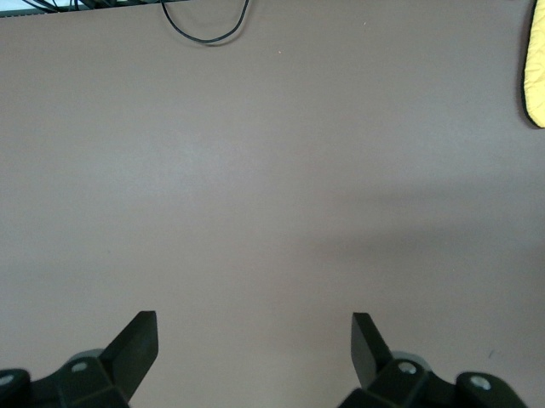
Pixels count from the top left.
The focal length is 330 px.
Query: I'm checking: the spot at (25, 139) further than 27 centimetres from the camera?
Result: Yes.
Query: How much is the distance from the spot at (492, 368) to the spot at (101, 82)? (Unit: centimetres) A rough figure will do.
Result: About 91 centimetres.
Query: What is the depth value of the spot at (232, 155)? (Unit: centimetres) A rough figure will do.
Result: About 60 centimetres.
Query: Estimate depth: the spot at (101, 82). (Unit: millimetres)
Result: About 604 millimetres.
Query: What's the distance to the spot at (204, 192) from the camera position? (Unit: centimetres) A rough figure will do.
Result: About 61 centimetres.
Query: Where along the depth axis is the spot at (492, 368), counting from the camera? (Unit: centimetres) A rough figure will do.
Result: About 62 centimetres.
